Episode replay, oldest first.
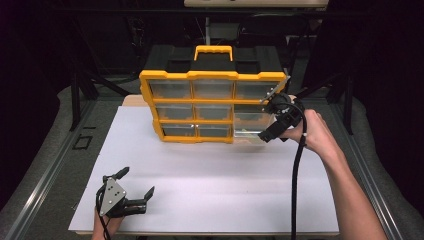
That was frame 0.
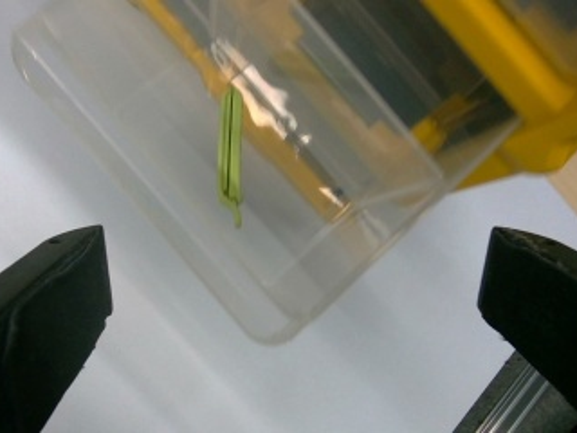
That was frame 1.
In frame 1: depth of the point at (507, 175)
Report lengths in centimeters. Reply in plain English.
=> I'd say 14.9 cm.
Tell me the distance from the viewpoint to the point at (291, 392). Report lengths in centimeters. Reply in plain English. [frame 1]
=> Close to 30.1 cm.
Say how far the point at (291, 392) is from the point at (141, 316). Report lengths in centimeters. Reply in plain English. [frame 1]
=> I get 12.7 cm.
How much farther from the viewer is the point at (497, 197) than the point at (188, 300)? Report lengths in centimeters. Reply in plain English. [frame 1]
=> 7.6 cm, approximately.
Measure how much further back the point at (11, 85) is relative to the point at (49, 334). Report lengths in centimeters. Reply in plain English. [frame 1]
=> The gap is 21.3 cm.
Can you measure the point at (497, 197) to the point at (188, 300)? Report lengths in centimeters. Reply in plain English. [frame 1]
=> 28.5 cm or so.
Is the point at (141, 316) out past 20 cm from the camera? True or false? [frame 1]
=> true
